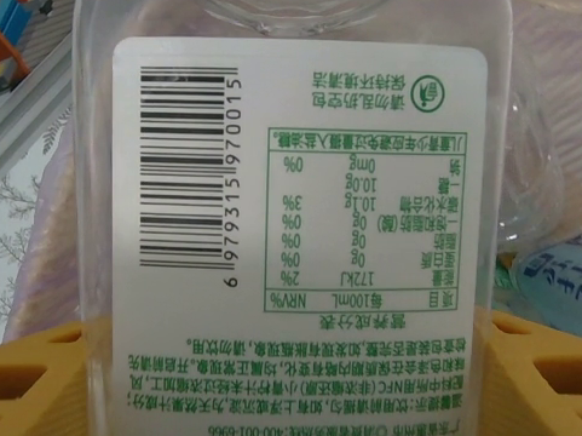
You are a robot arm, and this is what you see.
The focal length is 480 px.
Query: If this photo were rotated 180 degrees, which would then sit nearer the top edge, the white label located at (297, 179) or the blue label located at (578, 284)?
Result: the blue label
Query: Suppose a caption reads 'the white label located at (297, 179) appears on the right side of the blue label located at (578, 284)'. Is the caption correct?
Result: no
Query: Using screen coordinates where y increases downward, is the dy needed to move a cursor from the white label located at (297, 179) to the blue label located at (578, 284) negative or positive?
Result: positive
Query: Which sideways nudge to the blue label located at (578, 284) is the risky one with the white label located at (297, 179) nearby, left or right from the camera's view?
Result: left
Query: When painting this scene from back to front, would the blue label located at (578, 284) be painted after the white label located at (297, 179)?
Result: no
